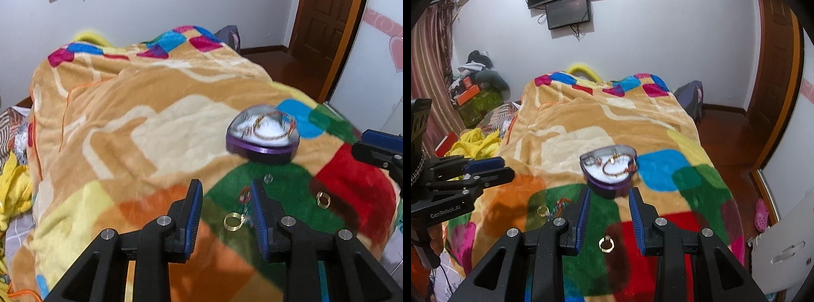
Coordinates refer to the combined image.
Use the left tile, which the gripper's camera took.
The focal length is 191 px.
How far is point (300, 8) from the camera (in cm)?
163.2
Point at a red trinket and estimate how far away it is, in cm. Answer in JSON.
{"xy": [244, 196], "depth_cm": 21.8}
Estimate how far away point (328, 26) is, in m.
1.462
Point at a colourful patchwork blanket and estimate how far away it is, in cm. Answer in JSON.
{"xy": [127, 129], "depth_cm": 27.5}
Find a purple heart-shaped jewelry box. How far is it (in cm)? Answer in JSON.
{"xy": [263, 136], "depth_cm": 26.8}
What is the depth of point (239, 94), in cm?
36.9
